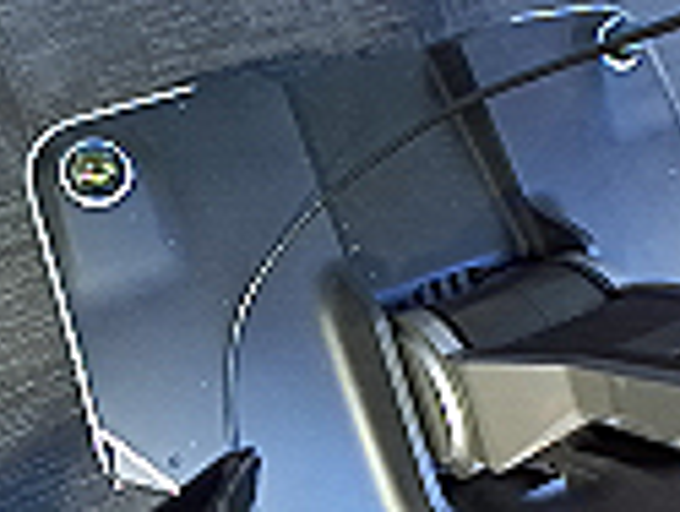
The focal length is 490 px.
Input: Distance of the spot at pixel (530, 187) from the lens? Give it in cm. Digits only.
Output: 48.5
Input: Quick one: depth of the spot at pixel (584, 177)? Give it in cm. Digits only.
Output: 50.2
Input: does the spot at pixel (476, 471) sit further than 15 cm away from the lens
Reply YES or NO.
Output: YES
Input: Determine whether the spot at pixel (57, 182) is positioned at a distance of less than 80 cm from the camera. Reply YES or NO.
Output: YES
Input: closer one? the spot at pixel (193, 291) / the spot at pixel (492, 400)
Output: spot at pixel (492, 400)
